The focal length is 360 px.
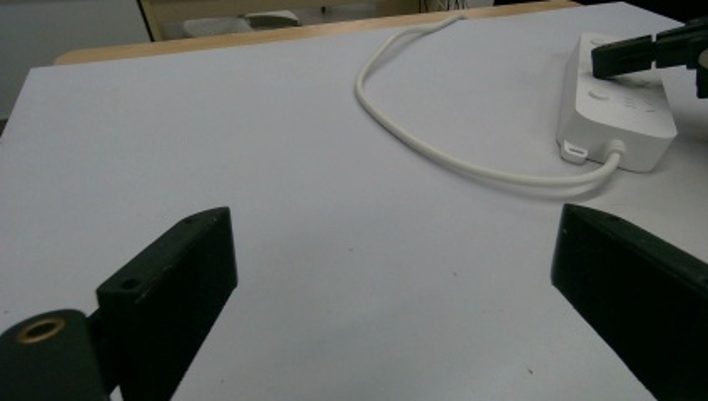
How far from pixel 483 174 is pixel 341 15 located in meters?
1.771

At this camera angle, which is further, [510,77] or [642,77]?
[510,77]

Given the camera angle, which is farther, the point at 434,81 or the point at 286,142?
the point at 434,81

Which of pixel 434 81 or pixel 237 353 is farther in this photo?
pixel 434 81

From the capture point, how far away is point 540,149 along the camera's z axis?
0.903ft

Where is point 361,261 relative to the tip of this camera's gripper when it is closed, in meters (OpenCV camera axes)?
(-0.006, 0.026, 0.081)

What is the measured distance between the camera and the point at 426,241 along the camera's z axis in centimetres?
20.6

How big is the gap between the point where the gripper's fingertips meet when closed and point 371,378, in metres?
0.078

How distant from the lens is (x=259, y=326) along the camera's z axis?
16.6 centimetres

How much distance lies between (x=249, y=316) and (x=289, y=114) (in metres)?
0.178

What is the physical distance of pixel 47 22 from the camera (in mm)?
1044

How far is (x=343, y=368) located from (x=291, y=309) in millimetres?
37

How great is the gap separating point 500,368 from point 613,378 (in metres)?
0.049

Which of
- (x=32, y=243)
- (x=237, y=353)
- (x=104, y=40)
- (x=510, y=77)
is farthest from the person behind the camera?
(x=104, y=40)

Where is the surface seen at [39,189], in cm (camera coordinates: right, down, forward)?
(-19.6, -0.6, 22.5)

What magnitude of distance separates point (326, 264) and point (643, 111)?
25.8 centimetres

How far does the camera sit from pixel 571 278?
0.087 metres

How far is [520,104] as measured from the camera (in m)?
0.326

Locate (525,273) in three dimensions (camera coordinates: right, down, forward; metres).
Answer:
(0.092, 0.039, 0.192)

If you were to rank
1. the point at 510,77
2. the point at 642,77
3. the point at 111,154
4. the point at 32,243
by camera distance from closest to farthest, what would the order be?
the point at 32,243 → the point at 111,154 → the point at 642,77 → the point at 510,77

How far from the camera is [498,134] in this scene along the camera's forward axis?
0.288 meters

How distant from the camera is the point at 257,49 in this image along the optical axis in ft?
1.286

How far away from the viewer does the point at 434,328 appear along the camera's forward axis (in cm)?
16.8

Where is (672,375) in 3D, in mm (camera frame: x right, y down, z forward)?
(56, 31, 63)

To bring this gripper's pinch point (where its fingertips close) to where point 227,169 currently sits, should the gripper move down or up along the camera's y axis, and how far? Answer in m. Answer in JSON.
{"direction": "up", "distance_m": 0.027}

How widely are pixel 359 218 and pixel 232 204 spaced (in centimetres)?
7.8

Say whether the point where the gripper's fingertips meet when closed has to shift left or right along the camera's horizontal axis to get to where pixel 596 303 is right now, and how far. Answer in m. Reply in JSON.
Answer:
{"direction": "right", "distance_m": 0.043}
